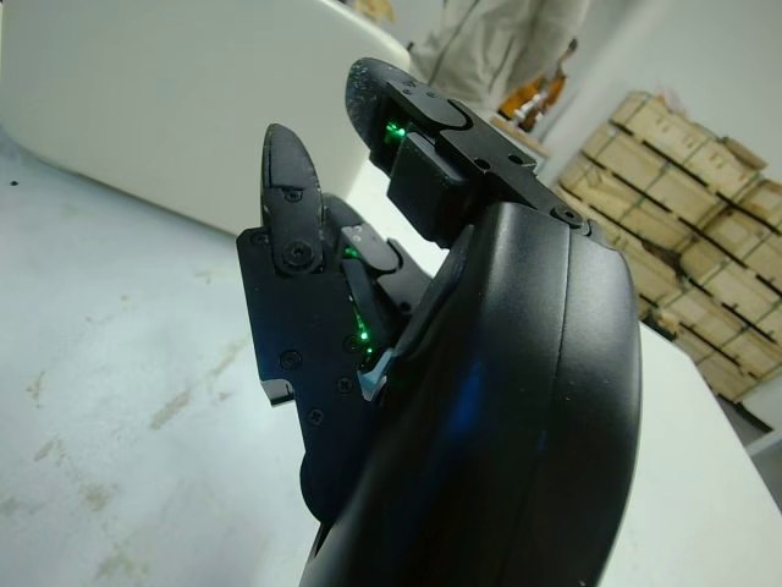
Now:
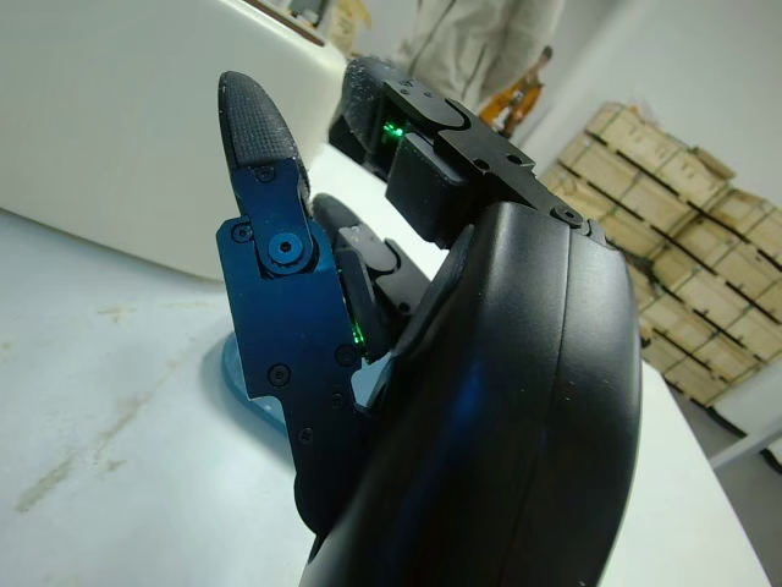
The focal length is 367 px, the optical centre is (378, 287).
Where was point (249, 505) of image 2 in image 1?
hidden
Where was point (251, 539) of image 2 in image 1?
hidden
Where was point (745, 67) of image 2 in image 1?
[775, 55]
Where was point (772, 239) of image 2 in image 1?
out of view
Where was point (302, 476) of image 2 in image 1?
on the gripper
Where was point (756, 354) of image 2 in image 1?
out of view
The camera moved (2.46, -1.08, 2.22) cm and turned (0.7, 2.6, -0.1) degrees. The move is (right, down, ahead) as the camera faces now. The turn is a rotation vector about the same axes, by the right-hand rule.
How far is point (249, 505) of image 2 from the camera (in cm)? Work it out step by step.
Match in image 1: hidden, so can't triangulate
Depth by eye ~ 16.3 cm
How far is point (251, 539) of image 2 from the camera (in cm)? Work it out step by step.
Match in image 1: hidden, so can't triangulate
Depth by eye ~ 15.4 cm
